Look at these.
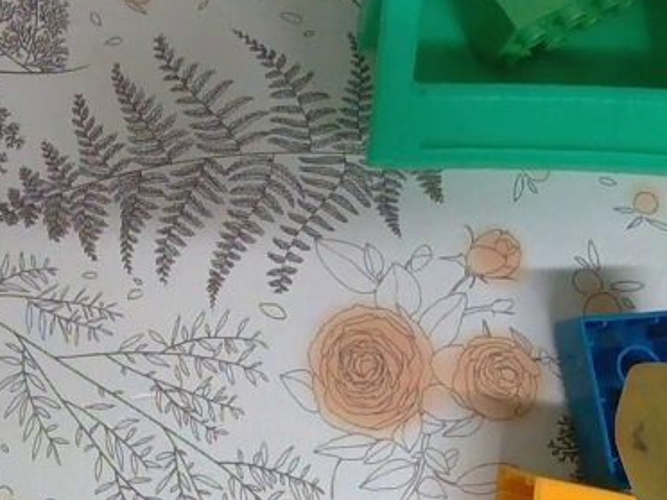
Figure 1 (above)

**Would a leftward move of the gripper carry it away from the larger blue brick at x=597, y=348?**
Yes

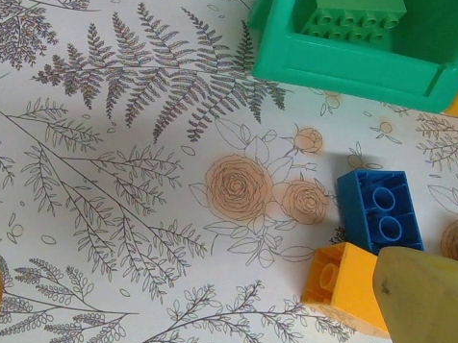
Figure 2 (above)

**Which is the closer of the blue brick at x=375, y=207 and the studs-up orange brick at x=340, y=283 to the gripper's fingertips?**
studs-up orange brick

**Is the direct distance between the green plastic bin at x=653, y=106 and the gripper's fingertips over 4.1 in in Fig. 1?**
Yes

